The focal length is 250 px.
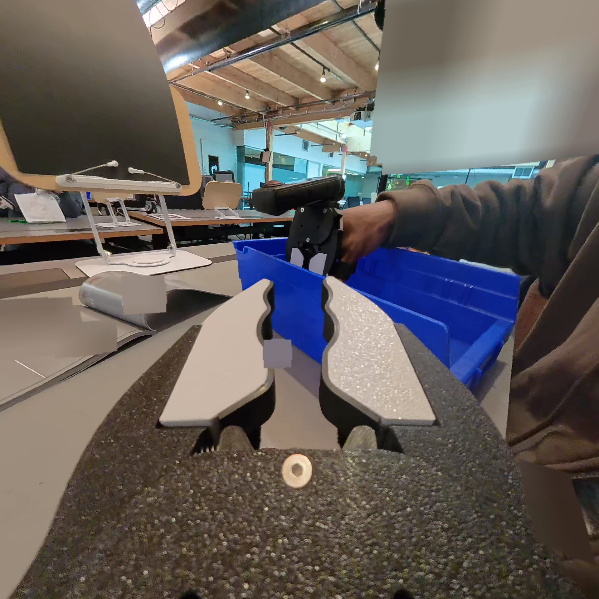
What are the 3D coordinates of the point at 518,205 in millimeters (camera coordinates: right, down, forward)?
(270, -116, 310)

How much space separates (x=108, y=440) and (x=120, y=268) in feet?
1.808

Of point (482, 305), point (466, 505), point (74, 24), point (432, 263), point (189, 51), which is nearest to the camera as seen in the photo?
point (466, 505)

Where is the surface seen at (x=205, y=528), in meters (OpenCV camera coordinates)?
(-0.016, 0.039, 0.042)

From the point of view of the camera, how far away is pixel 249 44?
4280mm

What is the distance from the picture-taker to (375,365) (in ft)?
0.253

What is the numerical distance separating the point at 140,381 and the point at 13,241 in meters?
1.740

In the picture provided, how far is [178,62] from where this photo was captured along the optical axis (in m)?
3.503

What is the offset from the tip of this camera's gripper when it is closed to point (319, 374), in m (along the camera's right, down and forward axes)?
(0.021, 0.087, 0.113)

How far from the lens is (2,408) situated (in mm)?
192

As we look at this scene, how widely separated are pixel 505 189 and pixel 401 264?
0.147 m

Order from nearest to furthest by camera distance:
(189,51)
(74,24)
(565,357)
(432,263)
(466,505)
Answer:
1. (466,505)
2. (565,357)
3. (432,263)
4. (74,24)
5. (189,51)

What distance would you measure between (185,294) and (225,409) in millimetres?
388

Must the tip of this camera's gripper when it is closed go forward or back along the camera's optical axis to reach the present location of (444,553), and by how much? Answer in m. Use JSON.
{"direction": "back", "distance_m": 0.104}

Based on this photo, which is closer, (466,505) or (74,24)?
(466,505)

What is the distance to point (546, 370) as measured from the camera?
0.238 meters

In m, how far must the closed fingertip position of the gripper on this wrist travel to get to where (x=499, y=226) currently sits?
0.324

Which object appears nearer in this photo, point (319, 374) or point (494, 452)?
point (494, 452)

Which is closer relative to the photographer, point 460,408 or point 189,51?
point 460,408

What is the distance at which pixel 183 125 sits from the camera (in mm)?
589

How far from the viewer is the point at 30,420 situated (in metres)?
0.185

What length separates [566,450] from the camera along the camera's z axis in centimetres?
19.9

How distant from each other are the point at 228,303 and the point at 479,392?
271 mm

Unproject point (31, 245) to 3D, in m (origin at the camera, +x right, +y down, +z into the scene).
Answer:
(-1.459, -0.294, 1.365)

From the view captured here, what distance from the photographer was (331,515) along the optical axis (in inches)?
1.72

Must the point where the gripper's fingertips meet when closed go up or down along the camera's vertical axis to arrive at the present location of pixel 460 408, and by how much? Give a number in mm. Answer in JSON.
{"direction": "down", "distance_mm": 38}

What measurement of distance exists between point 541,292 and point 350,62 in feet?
21.122
